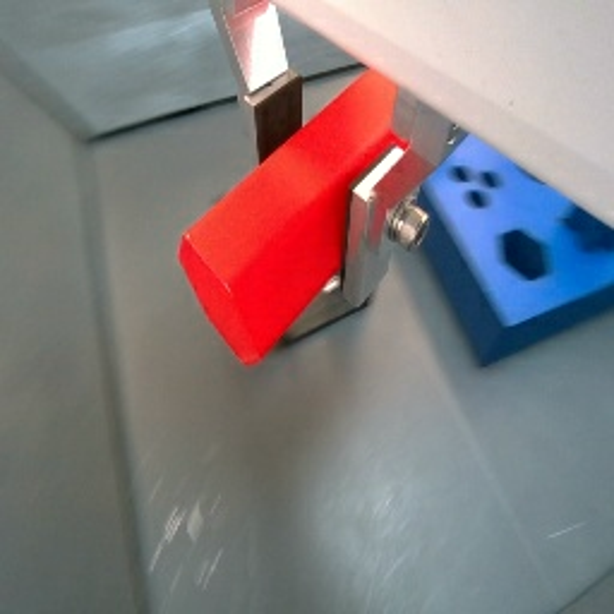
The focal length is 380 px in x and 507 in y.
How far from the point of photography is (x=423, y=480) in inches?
10.88

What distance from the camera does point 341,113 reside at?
13.8 cm

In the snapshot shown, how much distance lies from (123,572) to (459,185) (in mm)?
348

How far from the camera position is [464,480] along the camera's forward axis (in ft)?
0.91

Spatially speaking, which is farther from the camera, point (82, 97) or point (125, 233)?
point (82, 97)

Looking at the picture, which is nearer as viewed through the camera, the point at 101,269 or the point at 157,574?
the point at 157,574

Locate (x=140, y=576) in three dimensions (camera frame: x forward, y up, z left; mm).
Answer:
(245, -134, 106)

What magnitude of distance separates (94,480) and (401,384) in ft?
0.76

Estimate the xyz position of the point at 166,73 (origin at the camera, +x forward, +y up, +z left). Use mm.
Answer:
(442, 209, 159)

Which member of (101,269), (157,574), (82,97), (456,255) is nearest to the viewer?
(157,574)

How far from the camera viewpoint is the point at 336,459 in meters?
0.28

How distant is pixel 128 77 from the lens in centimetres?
43.2

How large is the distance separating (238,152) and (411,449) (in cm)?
30.3

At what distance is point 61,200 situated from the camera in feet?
1.17

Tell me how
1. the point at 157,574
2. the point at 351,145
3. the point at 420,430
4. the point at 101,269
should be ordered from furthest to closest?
the point at 101,269
the point at 420,430
the point at 157,574
the point at 351,145

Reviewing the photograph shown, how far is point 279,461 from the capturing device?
0.28 meters

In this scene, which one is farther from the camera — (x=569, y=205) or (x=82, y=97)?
(x=82, y=97)

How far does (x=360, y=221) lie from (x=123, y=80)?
424 millimetres

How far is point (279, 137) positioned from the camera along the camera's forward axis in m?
0.15

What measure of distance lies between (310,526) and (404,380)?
0.12 metres

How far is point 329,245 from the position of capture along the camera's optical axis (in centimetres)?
13.4

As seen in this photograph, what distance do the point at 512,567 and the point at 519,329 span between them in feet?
0.42

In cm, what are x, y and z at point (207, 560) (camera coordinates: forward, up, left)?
(25.1, -12.8, 6.2)
